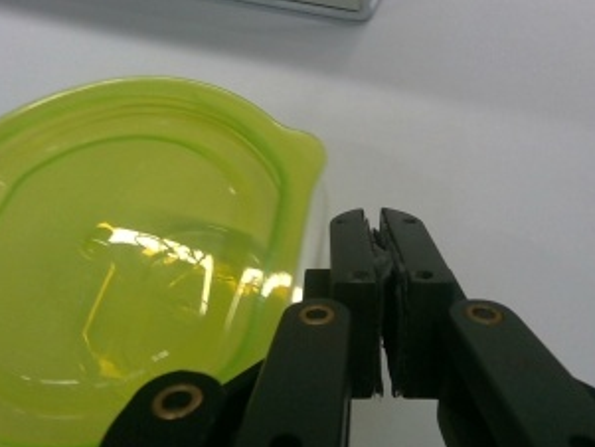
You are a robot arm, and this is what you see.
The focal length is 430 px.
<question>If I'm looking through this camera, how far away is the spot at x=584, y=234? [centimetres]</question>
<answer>15.3 cm</answer>
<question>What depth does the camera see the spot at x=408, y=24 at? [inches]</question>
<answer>8.6 in</answer>
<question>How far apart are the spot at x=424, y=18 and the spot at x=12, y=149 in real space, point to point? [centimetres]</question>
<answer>20.4 cm</answer>
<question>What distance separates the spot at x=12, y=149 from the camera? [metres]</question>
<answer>0.196 m</answer>
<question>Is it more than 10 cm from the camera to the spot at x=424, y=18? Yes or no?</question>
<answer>yes</answer>
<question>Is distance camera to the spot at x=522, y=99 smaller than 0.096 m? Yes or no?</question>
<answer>no</answer>
